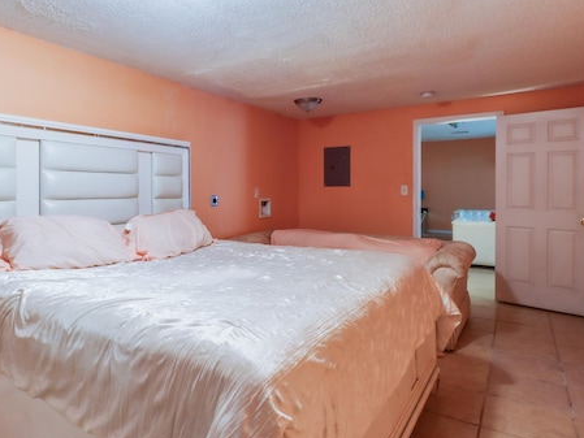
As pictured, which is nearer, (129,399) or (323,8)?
(129,399)

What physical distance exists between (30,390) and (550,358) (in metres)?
3.25

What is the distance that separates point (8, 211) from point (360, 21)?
2.33m

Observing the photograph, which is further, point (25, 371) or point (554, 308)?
point (554, 308)

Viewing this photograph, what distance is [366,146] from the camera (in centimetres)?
489

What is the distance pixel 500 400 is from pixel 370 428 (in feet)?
4.55

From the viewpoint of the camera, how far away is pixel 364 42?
259 cm

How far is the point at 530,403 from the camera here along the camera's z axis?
7.87ft

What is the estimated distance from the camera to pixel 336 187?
5132 millimetres

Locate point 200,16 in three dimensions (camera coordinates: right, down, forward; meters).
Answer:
(-0.51, -1.14, 2.06)

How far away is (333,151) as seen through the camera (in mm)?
5093

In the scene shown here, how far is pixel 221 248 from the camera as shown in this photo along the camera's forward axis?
105 inches

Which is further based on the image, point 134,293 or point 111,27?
point 111,27

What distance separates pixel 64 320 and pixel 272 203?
142 inches

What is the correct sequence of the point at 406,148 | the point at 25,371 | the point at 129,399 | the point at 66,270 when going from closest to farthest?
1. the point at 129,399
2. the point at 25,371
3. the point at 66,270
4. the point at 406,148

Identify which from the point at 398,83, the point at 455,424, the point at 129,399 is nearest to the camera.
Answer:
the point at 129,399

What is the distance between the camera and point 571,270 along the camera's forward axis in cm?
396

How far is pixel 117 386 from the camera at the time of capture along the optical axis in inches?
41.0

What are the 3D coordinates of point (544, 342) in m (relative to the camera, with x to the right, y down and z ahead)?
(1.92, 0.95, 3.31)

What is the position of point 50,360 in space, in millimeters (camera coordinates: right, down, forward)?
(-786, 461, 1183)

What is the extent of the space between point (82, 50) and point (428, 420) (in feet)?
10.2

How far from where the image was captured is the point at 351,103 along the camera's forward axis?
4364 millimetres

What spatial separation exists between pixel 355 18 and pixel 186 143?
1706 mm
